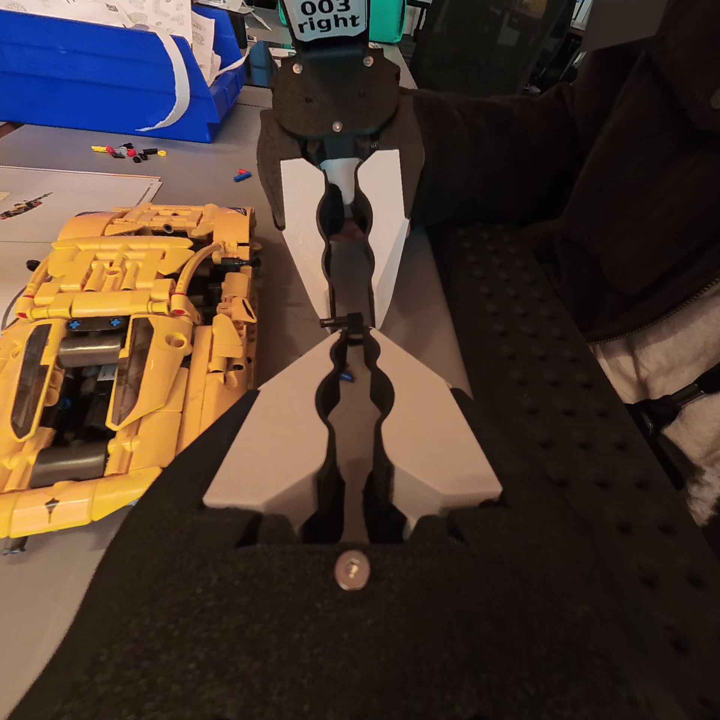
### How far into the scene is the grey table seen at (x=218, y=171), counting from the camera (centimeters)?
Around 37 cm.

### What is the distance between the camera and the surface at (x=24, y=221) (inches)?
10 in or so.

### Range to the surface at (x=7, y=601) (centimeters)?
The camera is 13 cm from the surface at (x=7, y=601).

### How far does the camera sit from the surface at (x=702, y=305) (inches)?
Approximately 8 in.

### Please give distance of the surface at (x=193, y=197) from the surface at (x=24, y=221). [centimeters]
I'd say 14 cm.

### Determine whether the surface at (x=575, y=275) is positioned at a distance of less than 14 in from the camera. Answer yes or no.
yes

